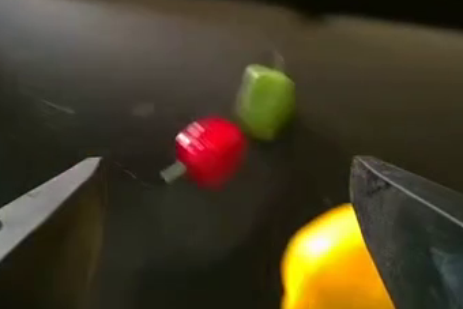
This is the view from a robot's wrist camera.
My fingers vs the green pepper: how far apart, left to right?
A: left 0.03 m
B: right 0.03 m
B
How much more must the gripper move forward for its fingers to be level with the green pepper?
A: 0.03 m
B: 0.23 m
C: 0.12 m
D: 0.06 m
C
